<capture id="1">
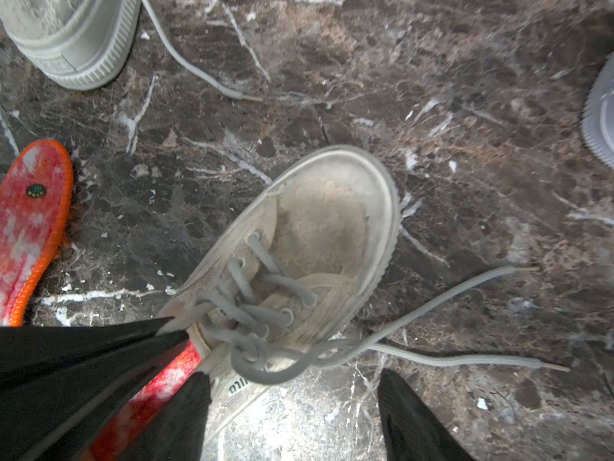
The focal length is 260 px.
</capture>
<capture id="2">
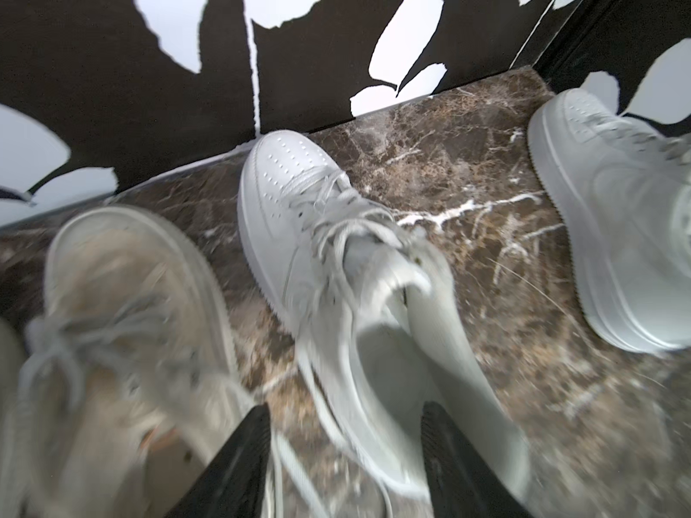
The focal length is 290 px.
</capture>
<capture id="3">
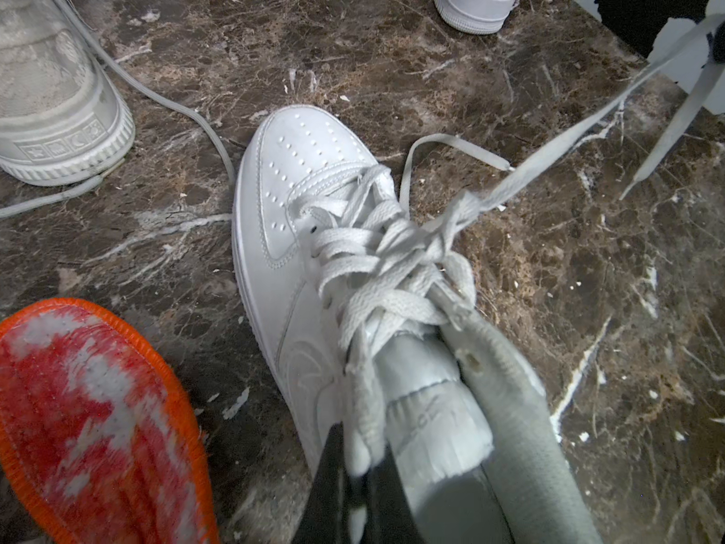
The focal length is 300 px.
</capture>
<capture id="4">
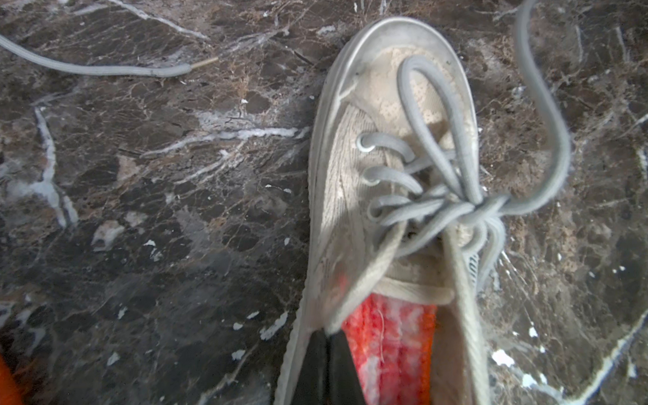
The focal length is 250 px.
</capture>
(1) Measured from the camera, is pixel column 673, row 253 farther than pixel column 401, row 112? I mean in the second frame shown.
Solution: no
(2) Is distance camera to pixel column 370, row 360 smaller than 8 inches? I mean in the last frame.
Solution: yes
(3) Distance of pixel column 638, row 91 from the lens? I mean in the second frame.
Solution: Looks like 15.6 inches.
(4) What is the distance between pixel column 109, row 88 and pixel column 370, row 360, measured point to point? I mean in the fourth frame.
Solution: Around 7.9 inches.
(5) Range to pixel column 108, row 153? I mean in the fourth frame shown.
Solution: I'd estimate 5.8 inches.
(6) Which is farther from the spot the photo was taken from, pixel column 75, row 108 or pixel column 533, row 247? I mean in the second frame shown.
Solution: Looks like pixel column 533, row 247.
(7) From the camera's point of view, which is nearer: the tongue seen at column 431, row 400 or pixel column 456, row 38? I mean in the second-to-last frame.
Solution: The tongue seen at column 431, row 400 is closer.
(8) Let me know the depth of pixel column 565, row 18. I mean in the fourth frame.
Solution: 9.7 inches, roughly.
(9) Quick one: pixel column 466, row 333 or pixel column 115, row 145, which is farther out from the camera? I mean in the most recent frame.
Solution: It's pixel column 115, row 145.
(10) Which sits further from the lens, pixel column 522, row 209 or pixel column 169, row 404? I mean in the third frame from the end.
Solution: Pixel column 522, row 209 sits farther back.
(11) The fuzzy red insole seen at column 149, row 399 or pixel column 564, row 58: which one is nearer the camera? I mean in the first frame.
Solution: The fuzzy red insole seen at column 149, row 399 is in front.
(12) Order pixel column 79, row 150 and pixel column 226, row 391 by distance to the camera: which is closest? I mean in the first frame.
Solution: Pixel column 226, row 391.
